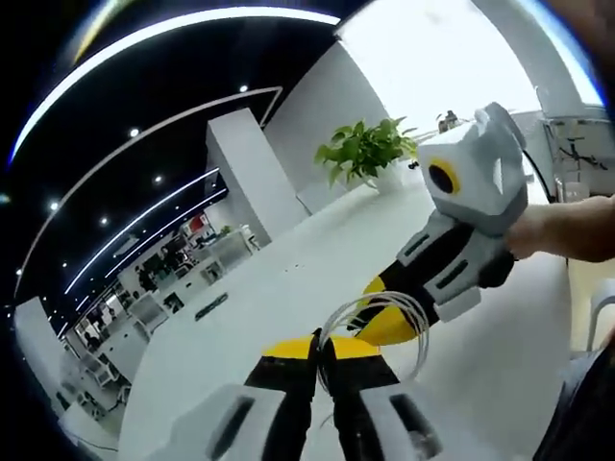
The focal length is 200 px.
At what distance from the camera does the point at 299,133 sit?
298.9cm

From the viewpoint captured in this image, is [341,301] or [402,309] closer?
[402,309]

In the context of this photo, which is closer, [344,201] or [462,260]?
[462,260]

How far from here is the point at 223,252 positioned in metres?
2.099

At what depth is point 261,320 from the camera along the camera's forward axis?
0.388 meters

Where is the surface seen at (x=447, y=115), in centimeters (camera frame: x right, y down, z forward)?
(60.7, -59.3, 65.9)

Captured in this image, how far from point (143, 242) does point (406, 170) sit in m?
5.757

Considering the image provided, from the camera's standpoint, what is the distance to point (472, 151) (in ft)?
0.244

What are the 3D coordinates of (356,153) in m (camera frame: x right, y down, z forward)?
(0.146, -0.334, 0.694)

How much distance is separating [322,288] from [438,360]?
0.270 metres

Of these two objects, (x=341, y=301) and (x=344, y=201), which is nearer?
(x=341, y=301)

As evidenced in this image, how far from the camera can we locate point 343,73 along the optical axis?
184.8cm

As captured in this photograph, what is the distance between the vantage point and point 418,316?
11.3 centimetres

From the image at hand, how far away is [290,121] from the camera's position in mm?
2964

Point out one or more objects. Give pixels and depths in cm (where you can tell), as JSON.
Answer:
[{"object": "potted green plant", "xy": [365, 149], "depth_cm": 71.2}, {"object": "white earphone cable", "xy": [426, 338]}, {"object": "white desk", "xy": [279, 279], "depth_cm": 55.2}]

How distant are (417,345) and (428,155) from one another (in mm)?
179

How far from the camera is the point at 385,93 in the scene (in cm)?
173.2

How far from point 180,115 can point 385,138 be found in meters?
2.717
